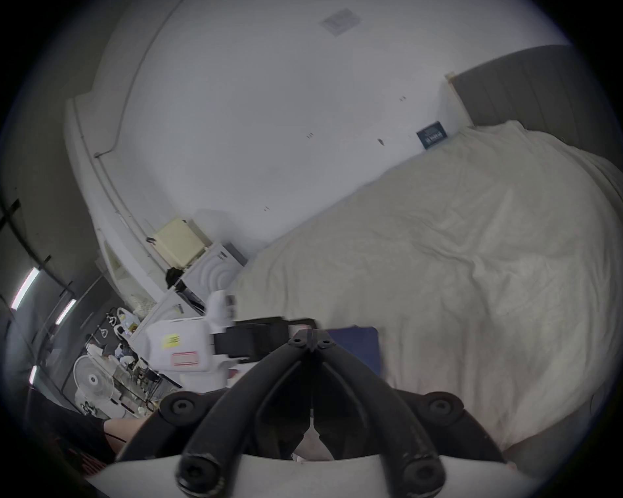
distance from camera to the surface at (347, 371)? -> That's 66 mm.
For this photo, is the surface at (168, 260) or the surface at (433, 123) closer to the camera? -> The surface at (433, 123) sits closer.
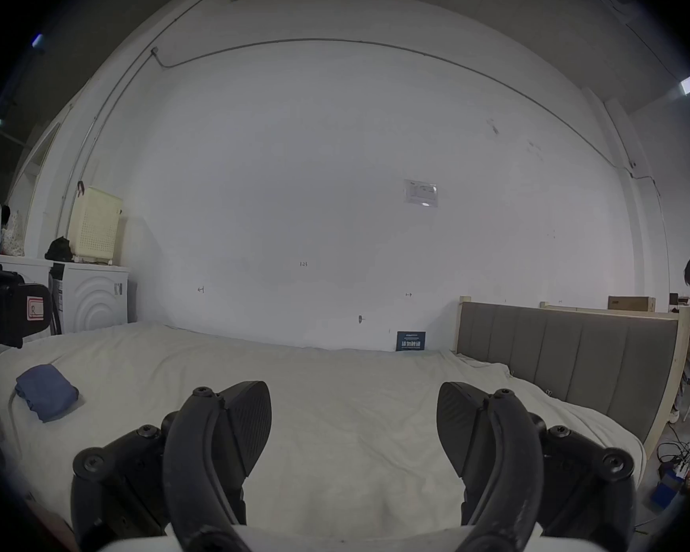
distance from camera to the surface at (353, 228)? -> That's 1248 mm.
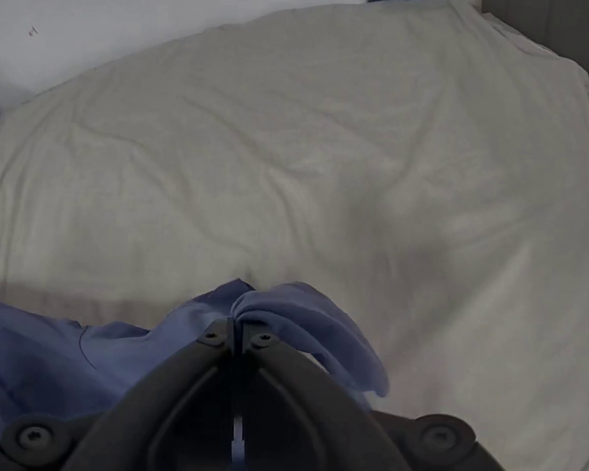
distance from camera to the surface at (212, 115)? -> That's 423 mm.
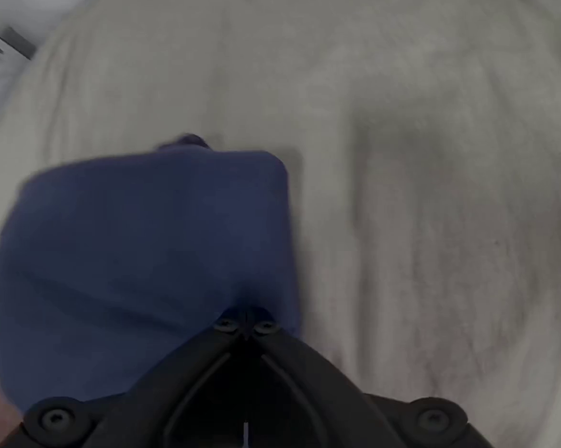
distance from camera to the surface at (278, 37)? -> That's 152 mm.
